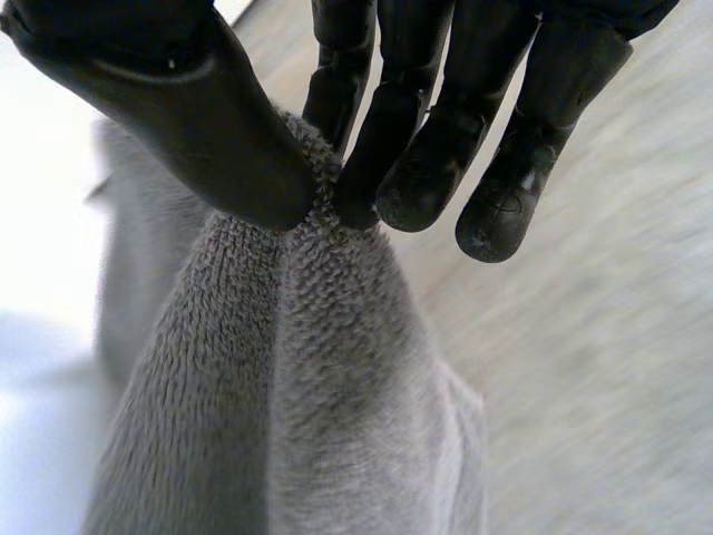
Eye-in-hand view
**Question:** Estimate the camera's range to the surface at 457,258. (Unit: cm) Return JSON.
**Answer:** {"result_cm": 57.8}

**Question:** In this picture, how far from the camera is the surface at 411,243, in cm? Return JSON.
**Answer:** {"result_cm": 60.3}

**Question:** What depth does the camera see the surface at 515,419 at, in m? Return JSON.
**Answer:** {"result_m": 0.518}

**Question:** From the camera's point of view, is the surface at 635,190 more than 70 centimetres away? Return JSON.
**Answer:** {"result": false}

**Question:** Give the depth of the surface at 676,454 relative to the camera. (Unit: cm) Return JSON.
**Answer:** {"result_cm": 45.4}

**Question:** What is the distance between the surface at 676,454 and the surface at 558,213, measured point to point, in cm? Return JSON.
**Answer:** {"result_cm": 28.7}

